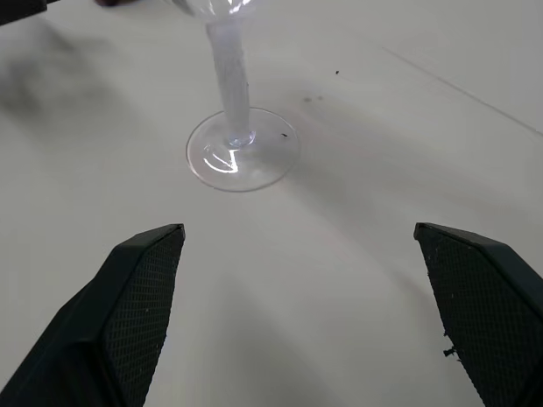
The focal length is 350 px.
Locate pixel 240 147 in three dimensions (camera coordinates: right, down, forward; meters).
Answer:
(-0.019, -0.035, 0.214)

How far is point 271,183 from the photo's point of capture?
19.9 cm

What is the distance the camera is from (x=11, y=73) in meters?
0.27

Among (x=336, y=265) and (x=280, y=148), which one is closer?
(x=336, y=265)

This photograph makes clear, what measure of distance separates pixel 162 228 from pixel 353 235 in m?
0.11

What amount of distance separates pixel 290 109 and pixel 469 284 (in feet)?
0.58

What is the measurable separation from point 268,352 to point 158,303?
0.06 metres

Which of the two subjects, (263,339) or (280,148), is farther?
(280,148)

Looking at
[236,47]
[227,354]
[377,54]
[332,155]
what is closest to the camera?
[227,354]

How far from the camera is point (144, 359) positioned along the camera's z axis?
0.07m

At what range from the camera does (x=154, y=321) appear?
0.251 ft

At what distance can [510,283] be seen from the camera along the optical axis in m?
0.07

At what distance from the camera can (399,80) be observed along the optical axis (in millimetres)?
246

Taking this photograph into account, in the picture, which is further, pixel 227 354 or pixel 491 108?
pixel 491 108

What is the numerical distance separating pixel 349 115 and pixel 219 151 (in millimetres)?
88

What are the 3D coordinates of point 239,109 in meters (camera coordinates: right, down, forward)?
(-0.017, -0.050, 0.186)

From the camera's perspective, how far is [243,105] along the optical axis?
0.18m

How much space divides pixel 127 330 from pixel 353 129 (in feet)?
0.62

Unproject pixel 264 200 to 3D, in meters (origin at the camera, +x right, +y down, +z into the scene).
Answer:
(-0.004, -0.002, 0.192)

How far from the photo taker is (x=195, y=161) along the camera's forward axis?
0.686ft

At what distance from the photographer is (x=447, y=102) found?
0.23m

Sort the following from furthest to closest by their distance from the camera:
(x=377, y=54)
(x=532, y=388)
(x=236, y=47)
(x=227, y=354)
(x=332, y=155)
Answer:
(x=377, y=54) → (x=332, y=155) → (x=236, y=47) → (x=227, y=354) → (x=532, y=388)

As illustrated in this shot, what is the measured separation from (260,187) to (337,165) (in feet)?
0.15
